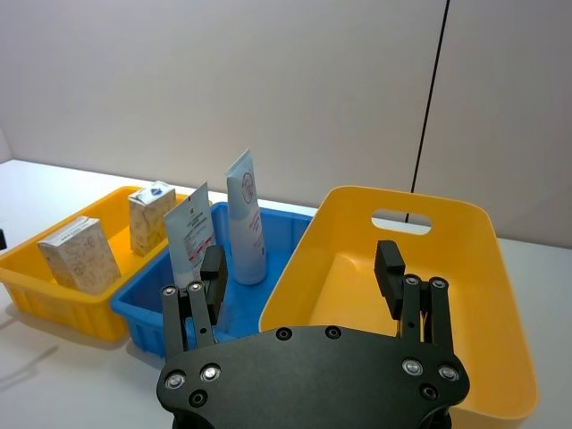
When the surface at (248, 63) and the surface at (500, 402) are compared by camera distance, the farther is the surface at (248, 63).
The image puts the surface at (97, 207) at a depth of 532 millimeters.
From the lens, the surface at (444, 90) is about 512 millimeters away.
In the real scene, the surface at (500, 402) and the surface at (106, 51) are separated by 779 millimeters, point to point.
